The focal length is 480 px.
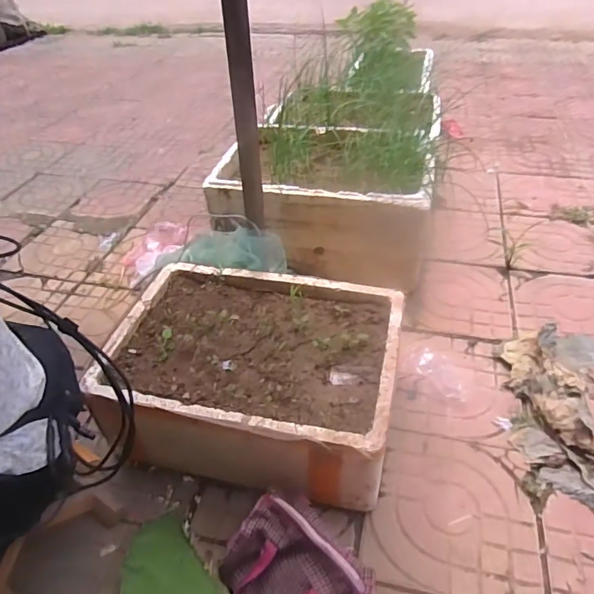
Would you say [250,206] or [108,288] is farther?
[108,288]

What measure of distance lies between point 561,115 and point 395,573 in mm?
2109

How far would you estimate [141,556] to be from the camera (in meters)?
0.834

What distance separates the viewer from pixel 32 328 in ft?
2.677

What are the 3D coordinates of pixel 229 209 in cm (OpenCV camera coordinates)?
(-18.1, -23.2, 128.6)

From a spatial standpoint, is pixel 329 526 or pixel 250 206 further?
pixel 250 206

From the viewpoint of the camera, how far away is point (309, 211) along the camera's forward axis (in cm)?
124.1

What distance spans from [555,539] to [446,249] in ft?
2.638

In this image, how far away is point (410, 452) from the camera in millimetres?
966

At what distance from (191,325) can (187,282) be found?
14.4cm

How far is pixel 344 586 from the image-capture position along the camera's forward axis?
674 mm

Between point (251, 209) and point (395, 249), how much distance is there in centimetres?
38.9

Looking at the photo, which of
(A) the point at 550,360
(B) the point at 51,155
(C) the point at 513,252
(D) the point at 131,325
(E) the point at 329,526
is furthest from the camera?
(B) the point at 51,155

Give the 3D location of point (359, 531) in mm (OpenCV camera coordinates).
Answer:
(112, 421, 868)

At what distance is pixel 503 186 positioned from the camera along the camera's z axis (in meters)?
1.763

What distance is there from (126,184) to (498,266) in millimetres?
1435

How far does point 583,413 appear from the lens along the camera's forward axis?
0.958 m

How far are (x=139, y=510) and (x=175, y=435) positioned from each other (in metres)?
0.156

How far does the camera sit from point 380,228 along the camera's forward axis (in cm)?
121.5

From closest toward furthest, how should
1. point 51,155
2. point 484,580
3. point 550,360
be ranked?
point 484,580 → point 550,360 → point 51,155

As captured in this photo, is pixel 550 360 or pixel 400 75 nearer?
pixel 550 360

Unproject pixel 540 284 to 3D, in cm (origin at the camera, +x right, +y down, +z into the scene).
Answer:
(68.2, -3.4, 135.0)

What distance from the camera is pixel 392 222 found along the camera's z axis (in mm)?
1186
